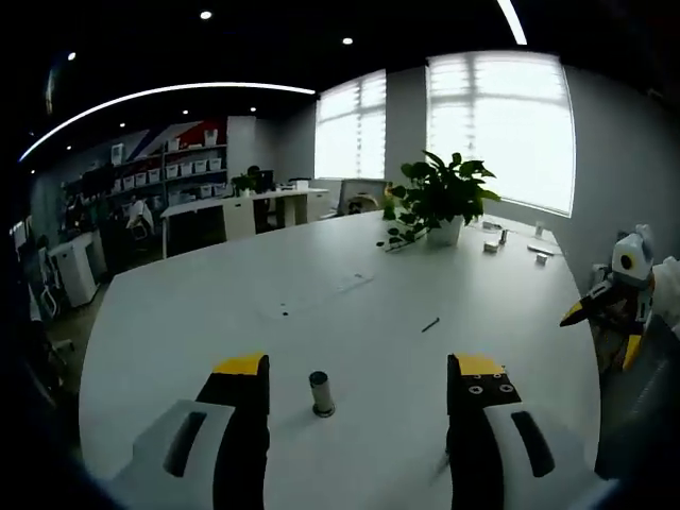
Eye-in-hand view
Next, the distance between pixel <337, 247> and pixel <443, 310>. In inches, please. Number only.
17.5

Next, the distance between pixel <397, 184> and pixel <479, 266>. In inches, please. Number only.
94.0

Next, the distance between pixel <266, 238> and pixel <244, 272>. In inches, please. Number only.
12.6

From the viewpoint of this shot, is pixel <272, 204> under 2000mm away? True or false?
False

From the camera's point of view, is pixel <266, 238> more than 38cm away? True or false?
True

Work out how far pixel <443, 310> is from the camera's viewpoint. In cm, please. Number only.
41.7

